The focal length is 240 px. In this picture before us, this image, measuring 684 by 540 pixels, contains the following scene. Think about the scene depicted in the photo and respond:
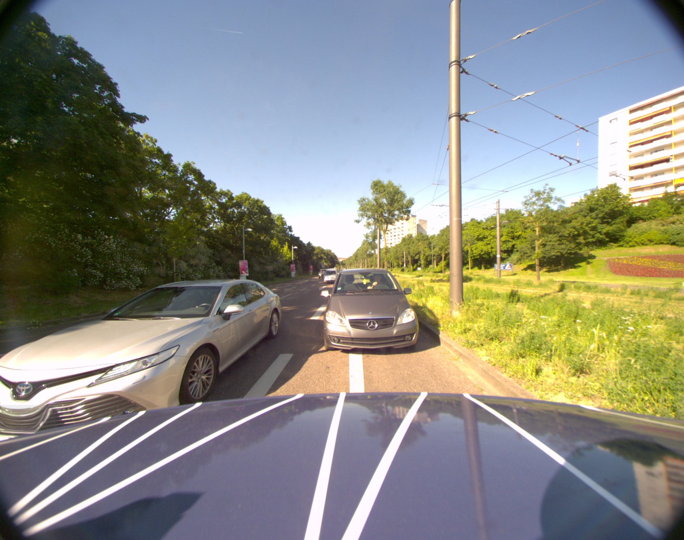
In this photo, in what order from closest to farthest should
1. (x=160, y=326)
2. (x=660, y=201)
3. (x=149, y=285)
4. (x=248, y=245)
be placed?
1. (x=160, y=326)
2. (x=149, y=285)
3. (x=248, y=245)
4. (x=660, y=201)

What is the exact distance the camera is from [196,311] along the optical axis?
444 cm

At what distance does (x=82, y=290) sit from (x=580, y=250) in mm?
52434

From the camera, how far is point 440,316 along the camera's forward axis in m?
6.15

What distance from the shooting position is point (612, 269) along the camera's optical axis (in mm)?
30120

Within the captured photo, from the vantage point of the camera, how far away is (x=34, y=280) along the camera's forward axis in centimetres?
1177

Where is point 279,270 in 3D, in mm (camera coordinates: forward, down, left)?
(45865, -438, 12264)

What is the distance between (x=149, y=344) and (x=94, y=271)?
16280mm

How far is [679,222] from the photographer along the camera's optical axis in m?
32.3

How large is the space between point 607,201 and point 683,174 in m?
41.9

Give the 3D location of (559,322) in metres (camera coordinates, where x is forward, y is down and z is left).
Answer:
(5.48, 1.14, -4.92)

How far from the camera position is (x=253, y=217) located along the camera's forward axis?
94.0 ft

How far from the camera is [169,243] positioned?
2133 cm

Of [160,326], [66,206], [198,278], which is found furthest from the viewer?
[198,278]

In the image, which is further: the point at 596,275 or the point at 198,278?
the point at 596,275

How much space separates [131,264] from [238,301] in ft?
57.1

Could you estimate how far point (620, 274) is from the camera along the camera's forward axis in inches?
1110

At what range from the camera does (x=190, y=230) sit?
773 inches

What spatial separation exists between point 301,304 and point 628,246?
160 feet

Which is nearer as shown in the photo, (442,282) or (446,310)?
(446,310)

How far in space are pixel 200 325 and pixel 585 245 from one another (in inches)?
2112

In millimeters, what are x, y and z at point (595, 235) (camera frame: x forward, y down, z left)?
(35455, -5502, -37176)
